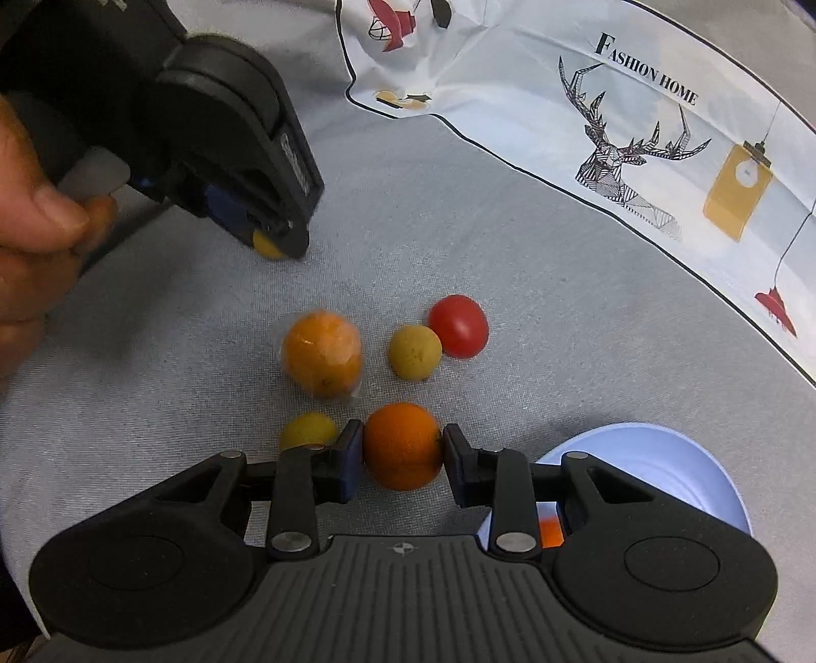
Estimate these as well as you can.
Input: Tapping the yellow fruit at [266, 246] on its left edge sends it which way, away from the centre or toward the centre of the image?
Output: toward the centre
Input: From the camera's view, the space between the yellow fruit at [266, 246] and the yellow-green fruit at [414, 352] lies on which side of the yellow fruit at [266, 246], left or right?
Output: right
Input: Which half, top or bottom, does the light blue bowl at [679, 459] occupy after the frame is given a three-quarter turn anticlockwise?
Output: bottom
